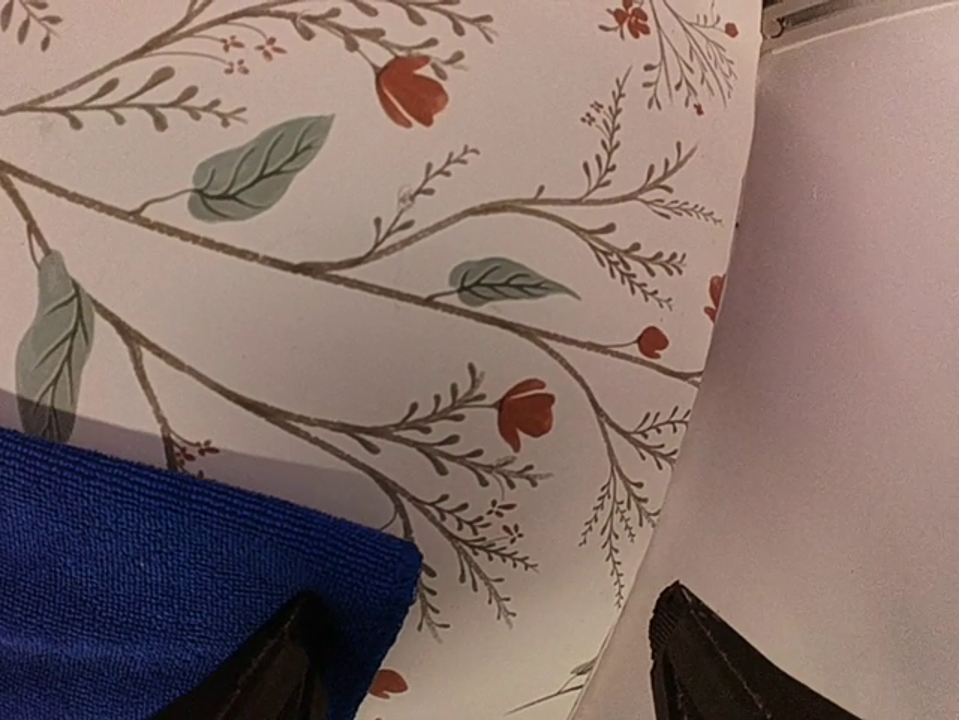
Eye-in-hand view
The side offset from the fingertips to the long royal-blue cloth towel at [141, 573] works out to 0.068 m to the left.
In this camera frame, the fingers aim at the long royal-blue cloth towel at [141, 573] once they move up.
